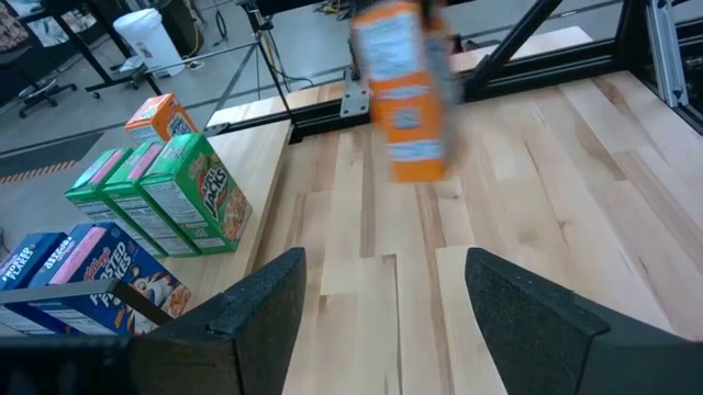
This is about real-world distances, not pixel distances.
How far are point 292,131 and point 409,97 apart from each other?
0.41 meters

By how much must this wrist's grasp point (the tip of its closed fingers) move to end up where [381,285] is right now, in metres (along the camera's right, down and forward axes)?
(0.019, 0.073, 0.274)

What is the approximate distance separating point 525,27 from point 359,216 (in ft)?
1.16

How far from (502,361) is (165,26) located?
14.561 ft

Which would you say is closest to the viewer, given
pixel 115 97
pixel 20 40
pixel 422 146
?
pixel 422 146

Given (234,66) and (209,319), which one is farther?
(234,66)

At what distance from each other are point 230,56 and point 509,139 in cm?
379.2

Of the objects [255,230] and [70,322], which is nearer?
[70,322]

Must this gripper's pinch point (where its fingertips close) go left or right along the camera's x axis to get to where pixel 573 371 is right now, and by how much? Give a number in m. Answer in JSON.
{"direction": "right", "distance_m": 0.028}

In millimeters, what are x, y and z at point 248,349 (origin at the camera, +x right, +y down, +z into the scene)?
(-19, 27, 64)

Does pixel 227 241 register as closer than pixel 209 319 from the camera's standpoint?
No

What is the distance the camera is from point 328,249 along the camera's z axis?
0.44m

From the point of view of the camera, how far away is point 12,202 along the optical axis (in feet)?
8.60

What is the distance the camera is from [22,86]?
160.89 inches

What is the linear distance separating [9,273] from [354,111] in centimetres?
47.5

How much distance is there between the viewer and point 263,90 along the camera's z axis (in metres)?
2.87

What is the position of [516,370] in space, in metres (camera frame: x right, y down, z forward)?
(0.036, 0.038, 0.079)

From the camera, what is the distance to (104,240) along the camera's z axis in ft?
0.97

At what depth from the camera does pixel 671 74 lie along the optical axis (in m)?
0.45

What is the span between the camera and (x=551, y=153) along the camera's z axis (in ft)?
1.48

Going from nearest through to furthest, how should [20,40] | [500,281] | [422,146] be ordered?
[500,281]
[422,146]
[20,40]

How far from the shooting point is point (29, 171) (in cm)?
292.5

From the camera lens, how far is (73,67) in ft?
14.75

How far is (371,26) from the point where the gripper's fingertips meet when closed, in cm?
17.9

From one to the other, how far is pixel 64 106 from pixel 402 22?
195.70 inches

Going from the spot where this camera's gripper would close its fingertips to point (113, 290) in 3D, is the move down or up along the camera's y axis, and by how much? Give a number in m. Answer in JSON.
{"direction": "down", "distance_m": 0.040}

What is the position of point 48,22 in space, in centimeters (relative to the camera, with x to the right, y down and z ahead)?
(-318.5, -185.8, 367.3)
